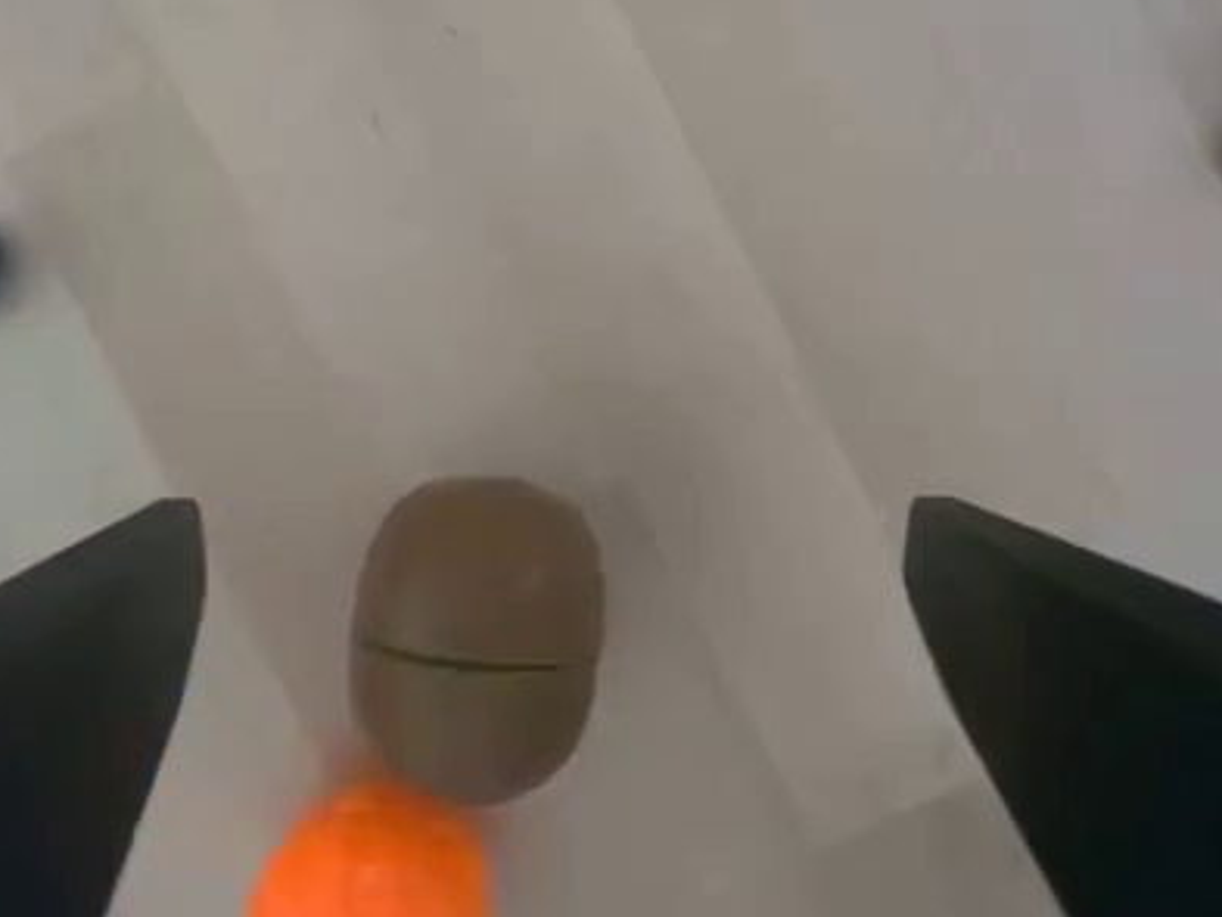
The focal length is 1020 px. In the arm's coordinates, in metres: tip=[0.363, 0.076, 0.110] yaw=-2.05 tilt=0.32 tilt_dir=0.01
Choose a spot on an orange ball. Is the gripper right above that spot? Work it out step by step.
Orange ball: at (374, 878)
Spot straight below the gripper: (613, 431)
Error right in the image ~ -0.048 m
Error up in the image ~ -0.090 m
Image right, in the arm's axes = (cos(yaw), sin(yaw)) = (cos(-2.05), sin(-2.05)) = (-0.461, -0.887)
Image up, in the arm's axes = (-sin(yaw), cos(yaw)) = (0.887, -0.461)
Move = error right * image right + error up * image up = -0.048 * (-0.461, -0.887) + (-0.090) * (0.887, -0.461) = (-0.058, 0.084) m
New position = tip + move = (0.363, 0.076) + (-0.058, 0.084) = (0.305, 0.160) m
Distance to move = sqrt((-0.058)**2 + 0.084**2) = 0.102 m
Lined up (within 0.02 m)? 0.102 >= 0.02, so no
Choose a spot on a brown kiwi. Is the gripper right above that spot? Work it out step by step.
Brown kiwi: at (477, 623)
Spot straight below the gripper: (613, 431)
Error right in the image ~ -0.024 m
Error up in the image ~ -0.032 m
Image right, in the arm's axes = (cos(yaw), sin(yaw)) = (cos(-2.05), sin(-2.05)) = (-0.461, -0.887)
Image up, in the arm's axes = (-sin(yaw), cos(yaw)) = (0.887, -0.461)
Move = error right * image right + error up * image up = -0.024 * (-0.461, -0.887) + (-0.032) * (0.887, -0.461) = (-0.017, 0.036) m
New position = tip + move = (0.363, 0.076) + (-0.017, 0.036) = (0.346, 0.112) m
Distance to move = sqrt((-0.017)**2 + 0.036**2) = 0.040 m
Lined up (within 0.02 m)? 0.040 >= 0.02, so no
